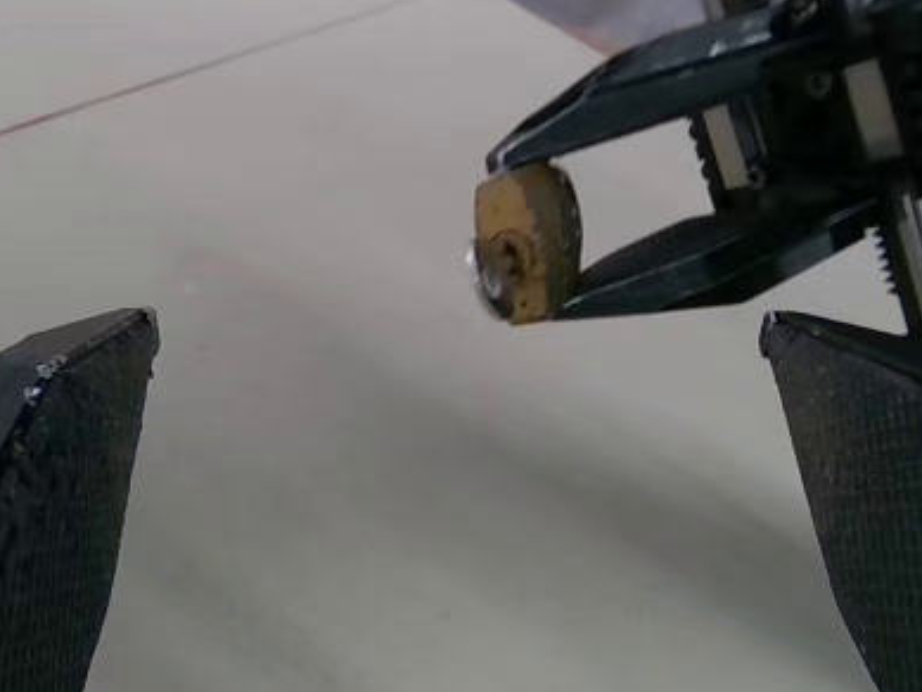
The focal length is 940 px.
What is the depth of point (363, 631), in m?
0.227
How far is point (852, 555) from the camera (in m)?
0.082
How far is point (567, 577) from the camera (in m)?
0.264
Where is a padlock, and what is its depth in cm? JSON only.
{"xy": [529, 240], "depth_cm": 16.6}
